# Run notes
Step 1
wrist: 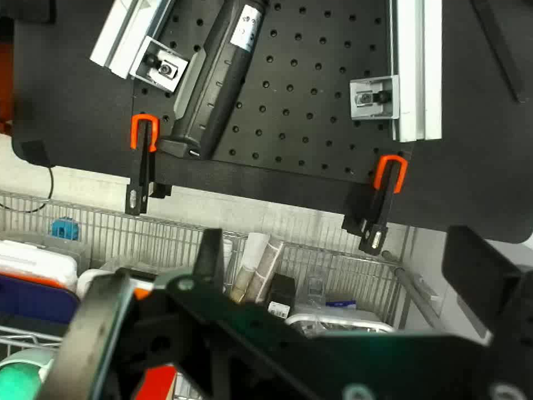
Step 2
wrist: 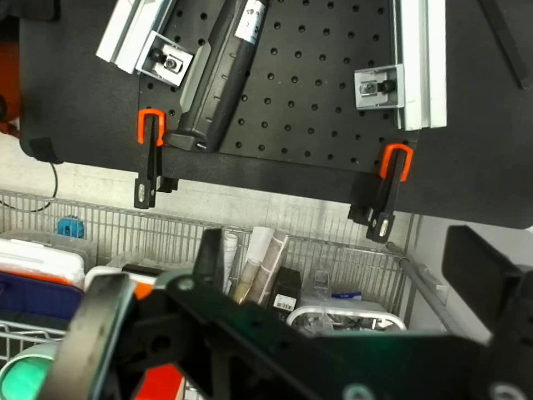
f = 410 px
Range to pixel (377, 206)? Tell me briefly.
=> The depth of pixel (377, 206) is 43.4 centimeters.
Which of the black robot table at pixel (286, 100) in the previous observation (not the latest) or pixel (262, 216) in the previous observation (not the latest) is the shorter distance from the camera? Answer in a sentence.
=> Looking at the black robot table at pixel (286, 100) in the previous observation (not the latest) and pixel (262, 216) in the previous observation (not the latest), what sits nearer the lens is the black robot table at pixel (286, 100) in the previous observation (not the latest).
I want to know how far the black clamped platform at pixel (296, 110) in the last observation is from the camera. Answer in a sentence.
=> The camera sees the black clamped platform at pixel (296, 110) in the last observation at a depth of 43.2 centimeters.
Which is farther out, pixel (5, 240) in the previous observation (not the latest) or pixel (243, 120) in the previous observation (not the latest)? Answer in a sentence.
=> Ranking pixel (5, 240) in the previous observation (not the latest) and pixel (243, 120) in the previous observation (not the latest) by depth, the farther comes out as pixel (5, 240) in the previous observation (not the latest).
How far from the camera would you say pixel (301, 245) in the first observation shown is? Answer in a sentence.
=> Measured from the camera, pixel (301, 245) in the first observation shown is 113.9 centimeters away.
